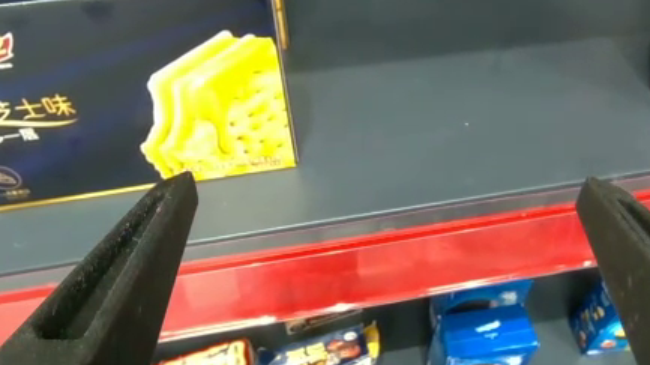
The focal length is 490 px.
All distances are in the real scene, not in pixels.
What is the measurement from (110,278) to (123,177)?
0.177 m

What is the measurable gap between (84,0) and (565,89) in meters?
0.262

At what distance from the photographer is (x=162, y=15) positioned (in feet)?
0.658

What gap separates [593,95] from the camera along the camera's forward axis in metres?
0.297

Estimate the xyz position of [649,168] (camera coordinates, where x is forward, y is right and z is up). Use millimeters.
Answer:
(256, 174, 7)

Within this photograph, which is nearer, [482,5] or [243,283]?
[243,283]

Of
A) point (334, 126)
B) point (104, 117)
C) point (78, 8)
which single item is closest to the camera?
point (78, 8)

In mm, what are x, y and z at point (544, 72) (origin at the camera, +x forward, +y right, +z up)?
(313, 140, 70)

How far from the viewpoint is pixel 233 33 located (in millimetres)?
210

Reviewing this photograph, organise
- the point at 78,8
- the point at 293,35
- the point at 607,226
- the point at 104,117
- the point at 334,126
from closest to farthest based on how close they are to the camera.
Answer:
the point at 607,226
the point at 78,8
the point at 104,117
the point at 334,126
the point at 293,35

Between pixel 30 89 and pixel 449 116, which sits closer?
pixel 30 89

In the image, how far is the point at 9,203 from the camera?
0.257 m

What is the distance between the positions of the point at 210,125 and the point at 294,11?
17.2cm

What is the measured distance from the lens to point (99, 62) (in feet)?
0.690

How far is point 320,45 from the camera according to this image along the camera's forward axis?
0.344 metres

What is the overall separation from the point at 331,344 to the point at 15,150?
0.328 metres

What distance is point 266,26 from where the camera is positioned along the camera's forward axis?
0.688ft

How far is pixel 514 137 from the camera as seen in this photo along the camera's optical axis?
0.276m

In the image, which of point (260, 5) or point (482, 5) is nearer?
point (260, 5)

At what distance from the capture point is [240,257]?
0.791 ft

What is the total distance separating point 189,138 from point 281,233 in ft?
0.209

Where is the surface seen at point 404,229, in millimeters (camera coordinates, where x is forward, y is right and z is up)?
(249, 41, -24)

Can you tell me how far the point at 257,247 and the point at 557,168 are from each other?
16.3cm
